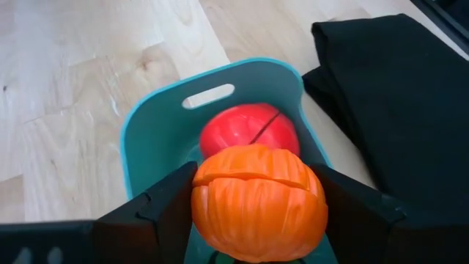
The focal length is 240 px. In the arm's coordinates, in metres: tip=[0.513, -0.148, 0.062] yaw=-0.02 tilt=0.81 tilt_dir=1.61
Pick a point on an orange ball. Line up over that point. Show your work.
Orange ball: at (258, 202)
Spot straight below the gripper: (258, 175)
Offset right in the image ≈ -0.002 m
Offset up in the image ≈ -0.017 m
Image right, in the arm's axes = (cos(yaw), sin(yaw)) = (cos(-0.02), sin(-0.02)) = (1.000, -0.020)
Image up, in the arm's axes = (-sin(yaw), cos(yaw)) = (0.020, 1.000)
Move = offset right × image right + offset up × image up = -0.002 × (1.000, -0.020) + (-0.017) × (0.020, 1.000) = (-0.002, -0.017) m
New position = tip + move = (0.513, -0.148) + (-0.002, -0.017) = (0.511, -0.165) m
Distance to move = √((-0.002)² + (-0.017)²) = 0.017 m
Lined up already (within 0.02 m)? 0.017 < 0.02, so yes
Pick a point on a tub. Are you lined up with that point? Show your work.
Tub: at (158, 132)
Spot straight below the gripper: (258, 175)
Offset right in the image ≈ -0.059 m
Offset up in the image ≈ 0.034 m
Image right, in the arm's axes = (cos(yaw), sin(yaw)) = (cos(-0.02), sin(-0.02)) = (1.000, -0.020)
Image up, in the arm's axes = (-sin(yaw), cos(yaw)) = (0.020, 1.000)
Move = offset right × image right + offset up × image up = -0.059 × (1.000, -0.020) + 0.034 × (0.020, 1.000) = (-0.058, 0.035) m
New position = tip + move = (0.513, -0.148) + (-0.058, 0.035) = (0.455, -0.113) m
Distance to move = √((-0.058)² + 0.035²) = 0.068 m
Lined up (within 0.02 m)? 0.068 ≥ 0.02, so no
